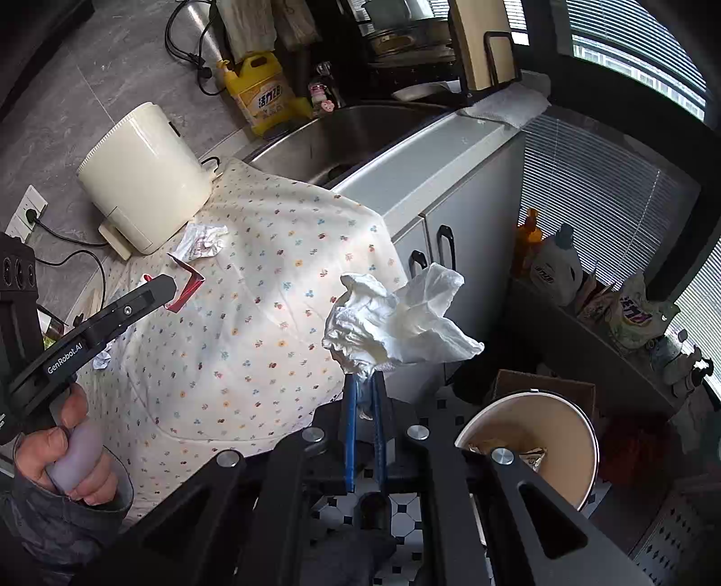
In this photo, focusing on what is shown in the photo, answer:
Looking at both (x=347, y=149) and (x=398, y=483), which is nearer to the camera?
(x=398, y=483)

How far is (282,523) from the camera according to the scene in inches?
1.76

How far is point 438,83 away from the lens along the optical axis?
1.119 feet

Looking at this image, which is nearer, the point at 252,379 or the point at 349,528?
the point at 252,379

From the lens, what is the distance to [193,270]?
0.322 m

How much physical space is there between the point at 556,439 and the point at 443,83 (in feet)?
2.121

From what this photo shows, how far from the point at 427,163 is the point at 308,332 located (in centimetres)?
24.1

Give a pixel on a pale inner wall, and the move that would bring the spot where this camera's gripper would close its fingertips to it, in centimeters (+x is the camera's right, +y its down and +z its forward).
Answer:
(540, 441), offset (35.6, 22.7, 28.8)

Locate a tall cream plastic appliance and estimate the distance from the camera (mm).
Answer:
(143, 180), 321 mm

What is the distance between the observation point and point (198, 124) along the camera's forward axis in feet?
1.600

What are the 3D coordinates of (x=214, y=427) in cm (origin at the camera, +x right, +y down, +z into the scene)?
(-15.6, 12.7, 24.8)

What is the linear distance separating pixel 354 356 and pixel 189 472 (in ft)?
1.013

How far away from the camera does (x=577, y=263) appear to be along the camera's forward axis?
548 mm

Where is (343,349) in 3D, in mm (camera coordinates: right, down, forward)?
(-7, 18, 123)

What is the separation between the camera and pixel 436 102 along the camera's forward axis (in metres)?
0.379

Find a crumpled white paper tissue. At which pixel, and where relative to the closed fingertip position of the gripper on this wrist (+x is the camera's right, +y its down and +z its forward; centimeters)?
(397, 324), offset (1.5, -3.0, -0.6)

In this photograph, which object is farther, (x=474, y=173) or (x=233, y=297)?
(x=474, y=173)

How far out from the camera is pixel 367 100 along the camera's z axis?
1.619 ft

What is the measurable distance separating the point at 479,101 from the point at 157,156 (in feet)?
1.841

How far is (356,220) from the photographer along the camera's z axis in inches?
10.45
